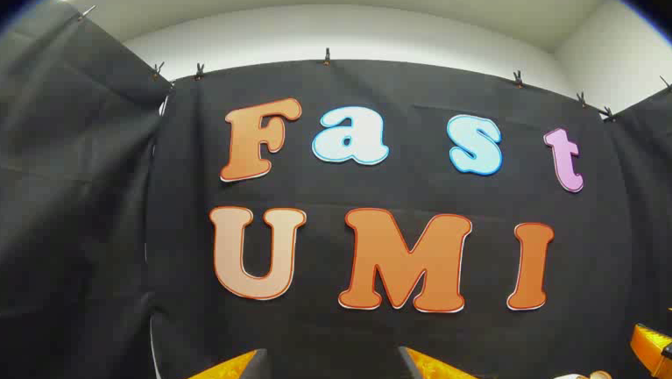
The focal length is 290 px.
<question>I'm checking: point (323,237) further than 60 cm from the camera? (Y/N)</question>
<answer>Y</answer>
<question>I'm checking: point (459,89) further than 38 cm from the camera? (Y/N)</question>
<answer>Y</answer>
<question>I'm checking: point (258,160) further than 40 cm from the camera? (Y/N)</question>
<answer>Y</answer>
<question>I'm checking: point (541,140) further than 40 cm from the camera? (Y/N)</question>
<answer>Y</answer>
